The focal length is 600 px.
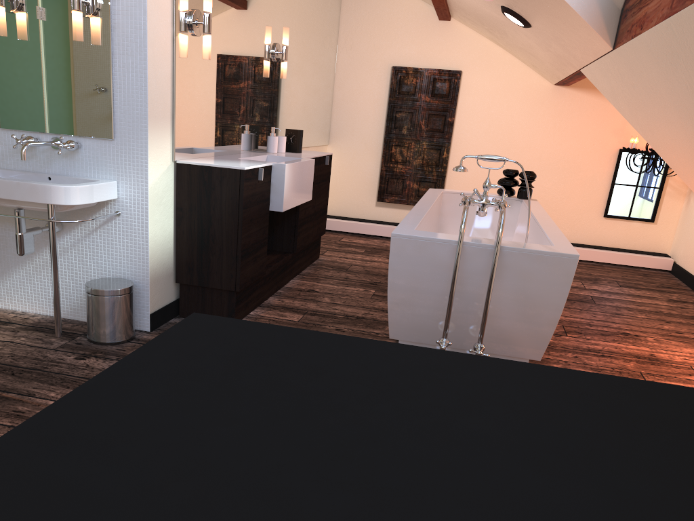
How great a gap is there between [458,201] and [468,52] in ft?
6.13

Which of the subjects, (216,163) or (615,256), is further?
(615,256)

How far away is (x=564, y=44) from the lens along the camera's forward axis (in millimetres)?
3687

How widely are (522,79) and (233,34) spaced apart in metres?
3.11

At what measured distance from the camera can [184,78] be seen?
299cm

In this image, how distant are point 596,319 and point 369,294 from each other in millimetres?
1484

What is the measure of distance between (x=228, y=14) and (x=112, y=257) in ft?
5.00

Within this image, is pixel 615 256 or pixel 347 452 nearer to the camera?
pixel 347 452

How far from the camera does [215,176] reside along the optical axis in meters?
3.00

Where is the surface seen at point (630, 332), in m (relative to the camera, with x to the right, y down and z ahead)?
(1.74, 0.30, 3.68)

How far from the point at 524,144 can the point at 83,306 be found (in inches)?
167

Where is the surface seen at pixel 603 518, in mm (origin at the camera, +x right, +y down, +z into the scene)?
(256, 233, 599)

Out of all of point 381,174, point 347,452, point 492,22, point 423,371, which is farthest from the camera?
point 381,174

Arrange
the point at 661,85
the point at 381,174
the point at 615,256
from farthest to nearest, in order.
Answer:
the point at 381,174, the point at 615,256, the point at 661,85

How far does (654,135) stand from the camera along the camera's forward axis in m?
3.16

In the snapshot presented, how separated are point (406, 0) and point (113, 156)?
12.6ft

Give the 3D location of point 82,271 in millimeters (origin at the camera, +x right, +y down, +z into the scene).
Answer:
(-1335, -65, 3029)

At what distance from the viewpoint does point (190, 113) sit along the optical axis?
3.10m

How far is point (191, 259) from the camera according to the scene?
3153 mm

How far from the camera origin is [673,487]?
661 mm

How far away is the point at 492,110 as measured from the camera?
223 inches

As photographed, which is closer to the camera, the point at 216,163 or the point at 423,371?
the point at 423,371

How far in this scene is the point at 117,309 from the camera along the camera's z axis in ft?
9.19
